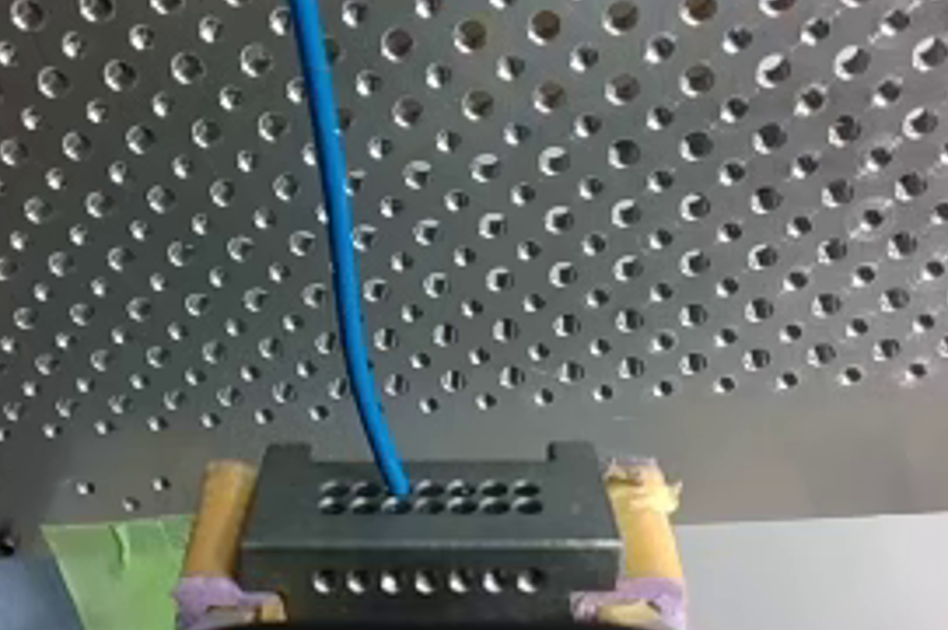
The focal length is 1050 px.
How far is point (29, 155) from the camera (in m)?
0.318
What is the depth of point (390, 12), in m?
0.285
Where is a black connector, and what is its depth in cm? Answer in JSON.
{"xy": [418, 547], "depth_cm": 10.7}
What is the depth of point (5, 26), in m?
0.294
